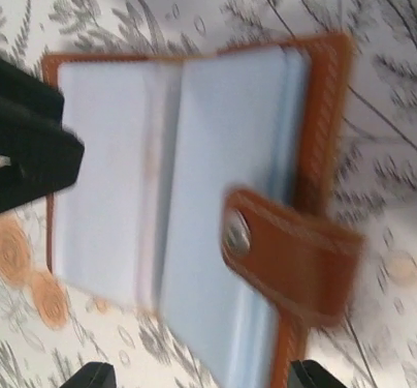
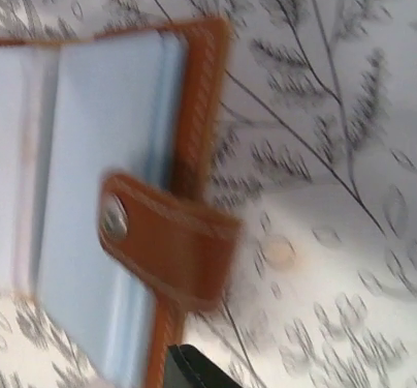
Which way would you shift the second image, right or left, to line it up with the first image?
right
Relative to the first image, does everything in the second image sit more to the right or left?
left
